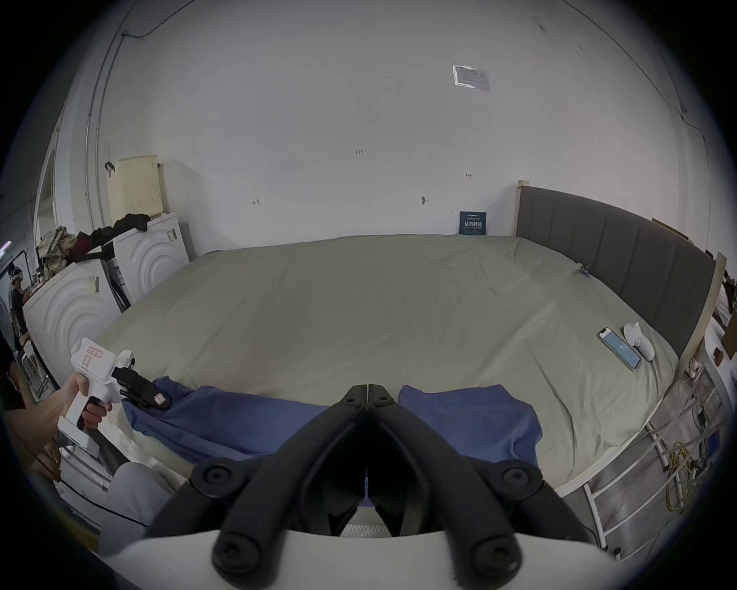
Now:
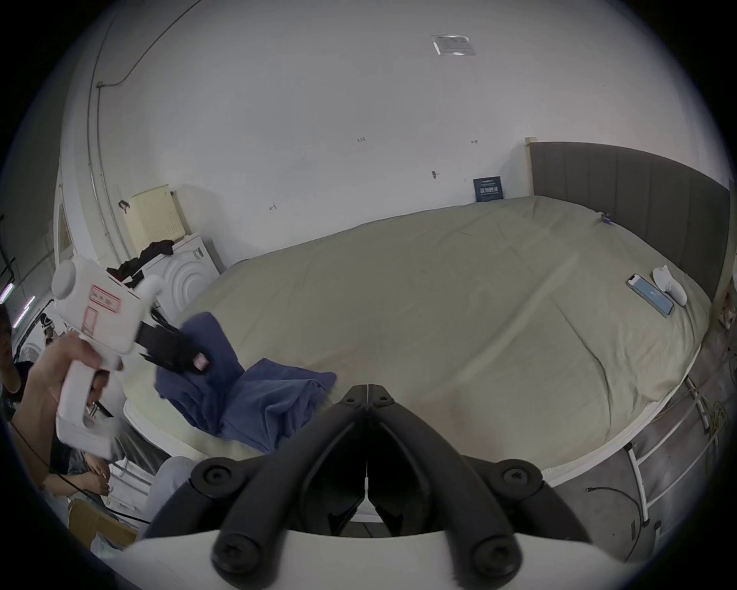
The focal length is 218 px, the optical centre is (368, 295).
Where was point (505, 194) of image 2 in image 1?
[487, 231]
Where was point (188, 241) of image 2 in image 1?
[164, 220]
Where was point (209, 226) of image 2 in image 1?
[188, 207]
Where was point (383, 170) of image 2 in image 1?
[374, 186]
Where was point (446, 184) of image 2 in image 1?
[433, 212]
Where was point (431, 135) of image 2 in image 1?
[429, 162]
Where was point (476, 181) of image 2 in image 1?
[462, 213]
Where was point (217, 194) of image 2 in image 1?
[203, 177]
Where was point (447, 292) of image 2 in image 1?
[426, 324]
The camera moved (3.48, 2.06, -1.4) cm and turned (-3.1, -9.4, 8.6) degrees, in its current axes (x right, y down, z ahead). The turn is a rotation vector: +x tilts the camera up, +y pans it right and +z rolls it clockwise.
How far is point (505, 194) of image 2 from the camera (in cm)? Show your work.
In image 1: (487, 231)
Lens distortion: too large to triangulate
Depth by eye ≈ 103.5 cm
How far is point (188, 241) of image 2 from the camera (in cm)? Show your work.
In image 1: (164, 220)
Lens distortion: too large to triangulate
Depth by eye ≈ 110.1 cm
